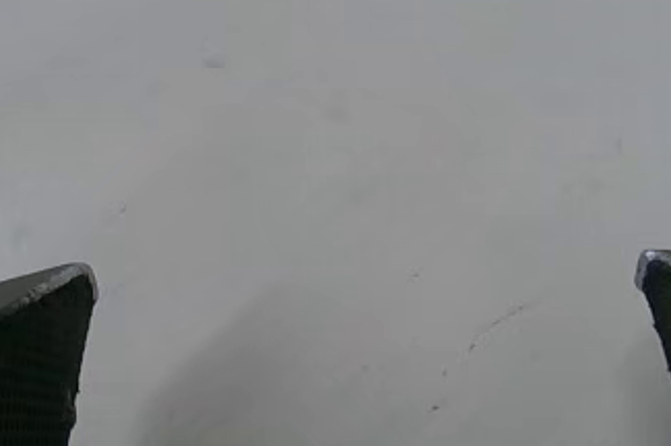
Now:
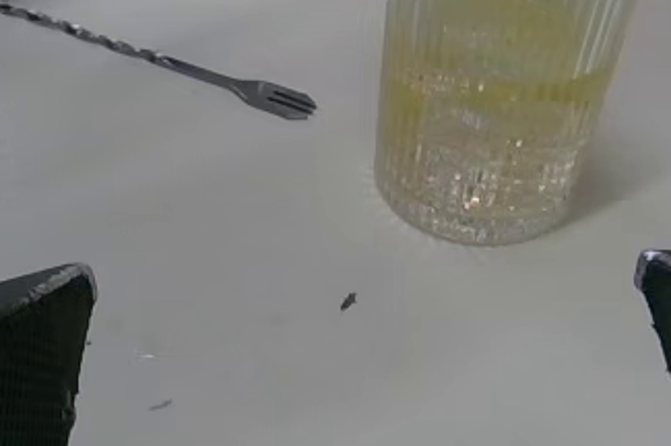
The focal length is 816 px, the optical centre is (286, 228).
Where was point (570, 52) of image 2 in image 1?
out of view
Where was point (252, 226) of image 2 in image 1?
out of view
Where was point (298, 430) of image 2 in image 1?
out of view
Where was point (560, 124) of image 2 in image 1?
out of view
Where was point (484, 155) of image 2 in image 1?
out of view
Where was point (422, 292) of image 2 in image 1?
out of view
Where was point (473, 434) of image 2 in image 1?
out of view
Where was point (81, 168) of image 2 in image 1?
out of view
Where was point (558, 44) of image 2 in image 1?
out of view
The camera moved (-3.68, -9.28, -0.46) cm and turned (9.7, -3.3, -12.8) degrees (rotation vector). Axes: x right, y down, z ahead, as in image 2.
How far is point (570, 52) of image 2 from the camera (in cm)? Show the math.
Match in image 1: out of view, so can't triangulate
Depth by eye ≈ 21.4 cm
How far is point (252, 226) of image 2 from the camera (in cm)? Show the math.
Match in image 1: out of view, so can't triangulate
Depth by eye ≈ 26.0 cm
